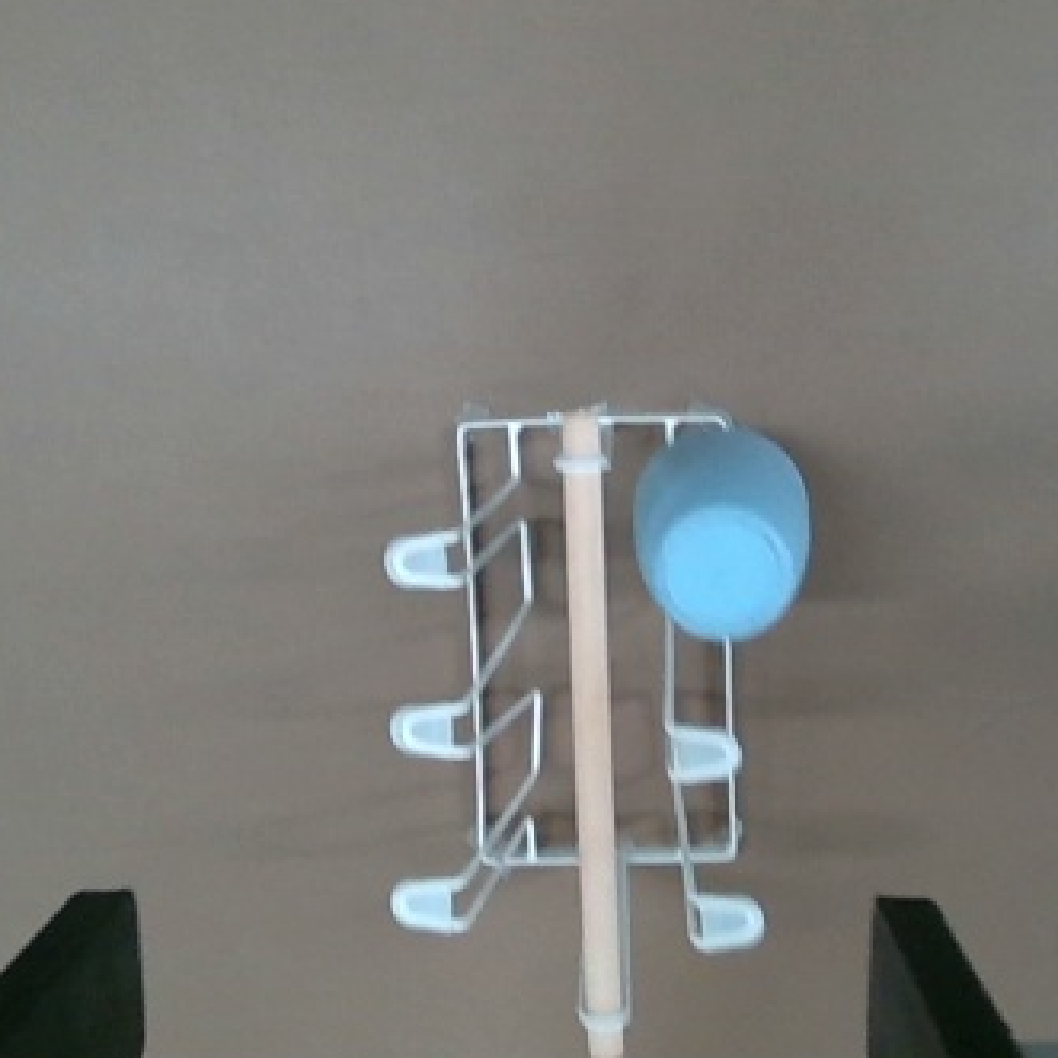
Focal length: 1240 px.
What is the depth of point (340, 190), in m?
0.606
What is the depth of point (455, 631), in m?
0.634
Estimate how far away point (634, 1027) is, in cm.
66.1
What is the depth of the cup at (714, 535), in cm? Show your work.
Real span ≈ 6.8 cm
Opposite edges: (634, 535), (807, 535)
Apparent span = 807 - 634 = 173 px
Depth = focal length × real span / apparent span = 1240 × 6.8 / 173 = 48.7 cm
